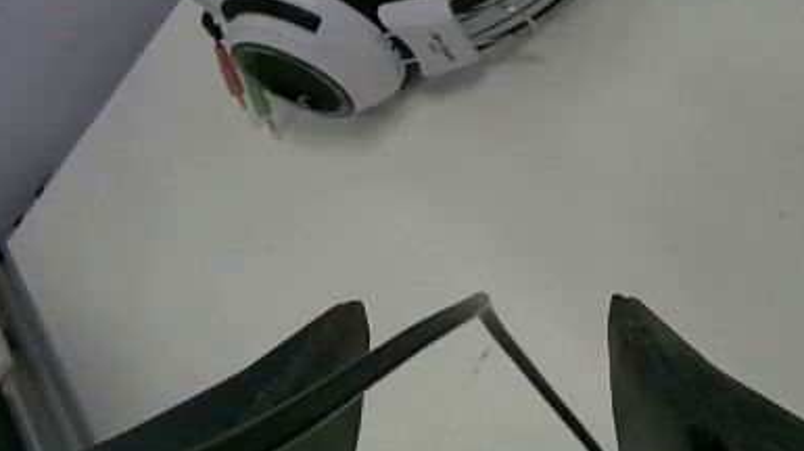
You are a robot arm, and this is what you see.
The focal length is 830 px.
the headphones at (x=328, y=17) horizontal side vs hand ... left
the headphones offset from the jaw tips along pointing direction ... 23.0 cm
